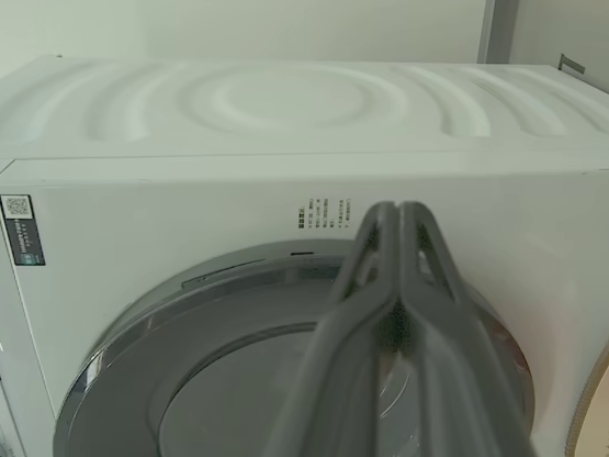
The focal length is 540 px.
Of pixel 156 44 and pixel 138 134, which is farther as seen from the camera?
pixel 156 44

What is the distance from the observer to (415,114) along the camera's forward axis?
48.6 cm

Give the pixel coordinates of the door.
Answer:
[116,389]

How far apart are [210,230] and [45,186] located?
11.3 cm

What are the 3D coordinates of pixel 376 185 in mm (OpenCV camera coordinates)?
(53, -32, 401)

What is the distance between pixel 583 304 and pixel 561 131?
0.165 meters

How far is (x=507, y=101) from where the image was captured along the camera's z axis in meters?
0.525

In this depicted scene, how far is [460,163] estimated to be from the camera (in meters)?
0.410

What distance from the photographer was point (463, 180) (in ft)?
1.337

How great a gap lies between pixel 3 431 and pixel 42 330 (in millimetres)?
124

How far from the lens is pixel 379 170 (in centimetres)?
40.1

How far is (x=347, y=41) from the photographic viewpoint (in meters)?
0.880

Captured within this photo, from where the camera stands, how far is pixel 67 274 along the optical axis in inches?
16.80

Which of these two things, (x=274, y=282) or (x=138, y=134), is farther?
(x=138, y=134)

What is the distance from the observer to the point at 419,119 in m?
0.477

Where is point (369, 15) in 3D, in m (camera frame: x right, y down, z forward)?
(0.101, -0.345, 0.848)

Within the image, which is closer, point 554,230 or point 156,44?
point 554,230

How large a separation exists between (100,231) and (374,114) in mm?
245
